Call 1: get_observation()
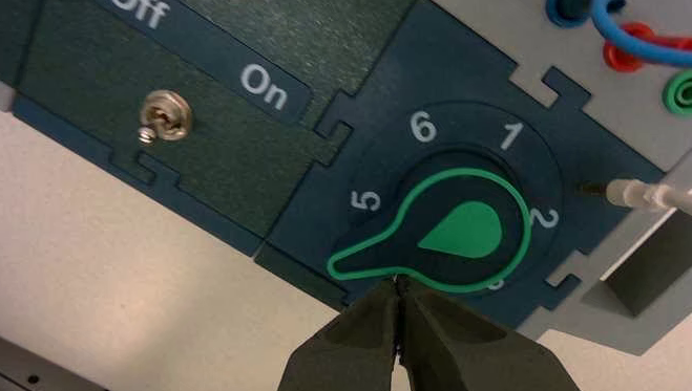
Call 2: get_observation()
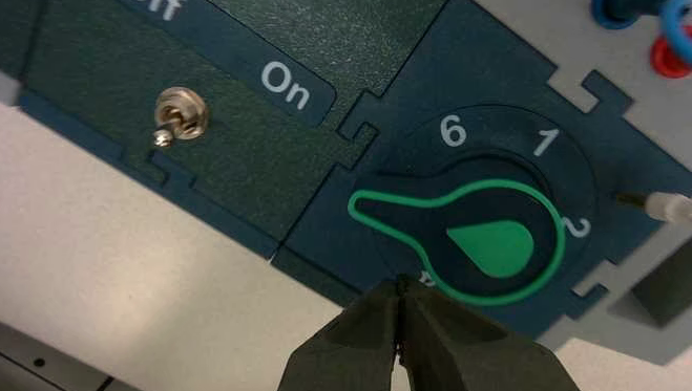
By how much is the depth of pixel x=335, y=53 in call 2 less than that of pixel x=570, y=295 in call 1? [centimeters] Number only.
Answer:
2.6
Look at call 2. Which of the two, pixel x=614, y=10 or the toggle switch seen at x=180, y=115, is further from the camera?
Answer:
toggle switch seen at x=180, y=115
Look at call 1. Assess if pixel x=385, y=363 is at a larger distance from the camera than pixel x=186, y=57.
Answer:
No.
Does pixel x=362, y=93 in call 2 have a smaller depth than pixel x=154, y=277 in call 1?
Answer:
Yes.
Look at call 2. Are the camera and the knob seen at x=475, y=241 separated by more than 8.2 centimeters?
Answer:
Yes.
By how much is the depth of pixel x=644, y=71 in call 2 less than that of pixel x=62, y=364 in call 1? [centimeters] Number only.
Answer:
19.7
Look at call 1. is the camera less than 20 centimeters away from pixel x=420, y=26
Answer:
Yes.
